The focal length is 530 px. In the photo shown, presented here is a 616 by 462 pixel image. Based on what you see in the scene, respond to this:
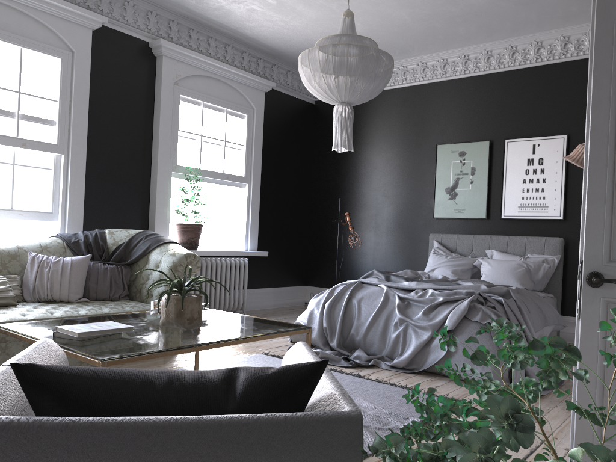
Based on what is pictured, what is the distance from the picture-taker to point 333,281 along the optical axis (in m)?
8.86

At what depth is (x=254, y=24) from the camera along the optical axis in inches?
275

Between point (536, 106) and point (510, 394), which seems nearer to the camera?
point (510, 394)

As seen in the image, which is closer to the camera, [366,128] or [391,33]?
[391,33]

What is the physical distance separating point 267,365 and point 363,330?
1.00 metres

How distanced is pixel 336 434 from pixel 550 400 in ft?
11.9

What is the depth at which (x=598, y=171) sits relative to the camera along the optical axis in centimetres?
258

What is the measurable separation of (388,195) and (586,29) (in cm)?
335

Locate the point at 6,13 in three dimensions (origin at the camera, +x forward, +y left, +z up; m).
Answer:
(5.22, 2.95, 2.23)

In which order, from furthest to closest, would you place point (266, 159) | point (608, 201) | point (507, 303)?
1. point (266, 159)
2. point (507, 303)
3. point (608, 201)

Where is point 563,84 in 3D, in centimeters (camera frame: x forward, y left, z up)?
(673, -322, 198)

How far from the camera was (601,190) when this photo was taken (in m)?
2.58

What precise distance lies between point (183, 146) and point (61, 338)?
467 cm

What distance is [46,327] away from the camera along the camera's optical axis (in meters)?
2.92

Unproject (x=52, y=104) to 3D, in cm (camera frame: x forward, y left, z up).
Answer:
(561, 269, 144)

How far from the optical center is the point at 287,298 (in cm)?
880

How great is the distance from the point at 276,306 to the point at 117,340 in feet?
19.5

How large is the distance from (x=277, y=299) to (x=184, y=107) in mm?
3336

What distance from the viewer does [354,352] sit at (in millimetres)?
5149

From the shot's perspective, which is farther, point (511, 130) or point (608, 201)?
point (511, 130)

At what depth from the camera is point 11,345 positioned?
3892 mm

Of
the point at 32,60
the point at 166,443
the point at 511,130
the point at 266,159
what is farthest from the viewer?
the point at 266,159

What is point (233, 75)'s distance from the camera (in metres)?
7.44
